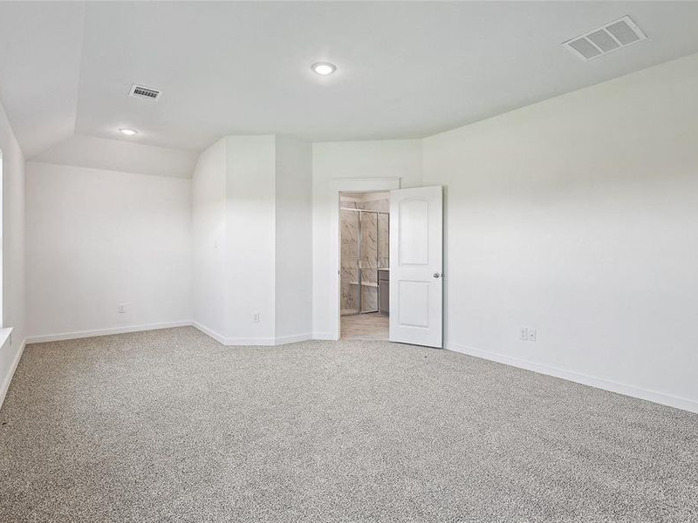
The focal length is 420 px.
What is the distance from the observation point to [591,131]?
3441mm

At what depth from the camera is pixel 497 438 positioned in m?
2.51

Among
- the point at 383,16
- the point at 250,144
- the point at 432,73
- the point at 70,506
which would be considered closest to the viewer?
the point at 70,506

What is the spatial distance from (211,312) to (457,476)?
13.3 ft

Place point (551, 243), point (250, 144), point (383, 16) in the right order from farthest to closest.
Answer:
1. point (250, 144)
2. point (551, 243)
3. point (383, 16)

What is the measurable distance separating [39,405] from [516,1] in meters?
4.08

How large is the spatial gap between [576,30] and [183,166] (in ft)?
16.1

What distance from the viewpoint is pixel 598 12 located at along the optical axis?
7.66ft

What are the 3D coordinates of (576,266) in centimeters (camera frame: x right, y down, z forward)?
(195, 4, 356)

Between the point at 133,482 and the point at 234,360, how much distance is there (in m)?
2.22

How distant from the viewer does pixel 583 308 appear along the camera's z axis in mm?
3521

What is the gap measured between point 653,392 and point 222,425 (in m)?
3.13

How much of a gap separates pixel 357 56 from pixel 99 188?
421 centimetres

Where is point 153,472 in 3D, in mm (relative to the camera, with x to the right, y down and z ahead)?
(-995, 1072, 2145)

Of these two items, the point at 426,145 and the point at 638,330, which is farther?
the point at 426,145

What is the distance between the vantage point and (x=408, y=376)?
3.74m

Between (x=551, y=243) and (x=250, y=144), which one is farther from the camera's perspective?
(x=250, y=144)

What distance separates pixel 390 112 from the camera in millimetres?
4010

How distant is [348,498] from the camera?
192 centimetres

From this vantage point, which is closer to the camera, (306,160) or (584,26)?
(584,26)

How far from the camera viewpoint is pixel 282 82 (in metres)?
3.34

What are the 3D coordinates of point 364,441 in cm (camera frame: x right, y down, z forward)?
(9, 107, 247)

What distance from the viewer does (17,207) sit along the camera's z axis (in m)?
4.30
